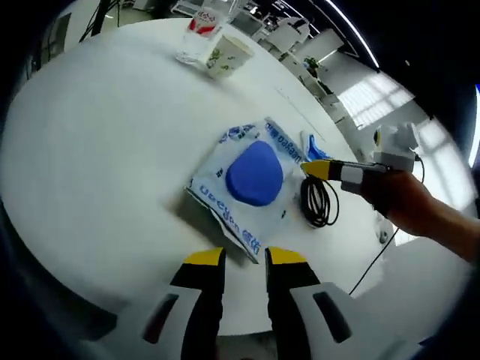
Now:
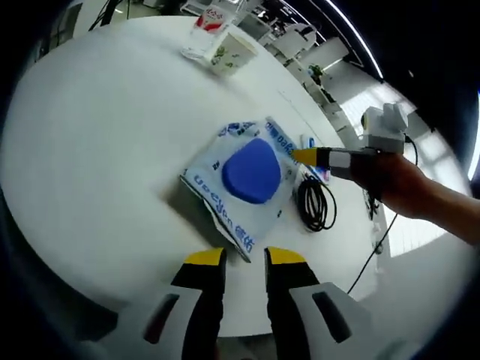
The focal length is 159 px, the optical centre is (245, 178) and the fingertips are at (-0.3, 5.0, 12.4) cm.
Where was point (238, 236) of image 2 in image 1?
[246, 240]
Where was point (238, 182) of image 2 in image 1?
[241, 187]
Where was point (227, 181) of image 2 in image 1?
[231, 186]
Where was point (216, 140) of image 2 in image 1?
[217, 147]
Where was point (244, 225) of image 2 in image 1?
[250, 228]
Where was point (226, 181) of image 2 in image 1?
[230, 187]
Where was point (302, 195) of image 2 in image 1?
[305, 192]
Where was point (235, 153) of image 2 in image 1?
[238, 158]
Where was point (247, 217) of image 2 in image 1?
[253, 221]
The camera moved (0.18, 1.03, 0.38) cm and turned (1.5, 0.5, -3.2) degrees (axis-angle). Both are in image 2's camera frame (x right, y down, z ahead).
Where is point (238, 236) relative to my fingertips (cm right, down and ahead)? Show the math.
In image 1: (246, 240)
Lens distortion: small
With the camera's turn undone = (246, 240) rotated by (-1.5, -0.5, 3.2) degrees = (241, 245)
Shift in y = 245 - 236 = 9 px, too small to triangulate
Depth by eye ~ 14.2 cm
Right of the camera ~ -0.6 cm
Down from the camera ~ 5.4 cm
From the fingertips = (right, down, depth) - fingertips = (-0.6, 5.4, 14.2) - (-0.3, 5.0, 12.4) = (-0.3, 0.4, 1.8) cm
Between the fingers? no
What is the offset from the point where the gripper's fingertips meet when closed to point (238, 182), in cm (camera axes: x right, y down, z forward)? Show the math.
In image 1: (241, 187)
Lens distortion: small
With the camera's turn undone = (241, 187) rotated by (-1.5, -0.5, 3.2) degrees = (239, 191)
Shift in y = 191 - 182 = 9 px, too small to triangulate
Depth by eye ~ 17.6 cm
Right of the camera = (x - centre x) * depth / focal length = (238 - 245) * 17.6 / 159 = -0.8 cm
Down from the camera = (y - centre y) * depth / focal length = (182 - 178) * 17.6 / 159 = 0.4 cm
From the fingertips = (right, down, depth) - fingertips = (-0.8, 0.4, 17.6) - (-0.3, 5.0, 12.4) = (-0.5, -4.6, 5.2) cm
Between the fingers? no
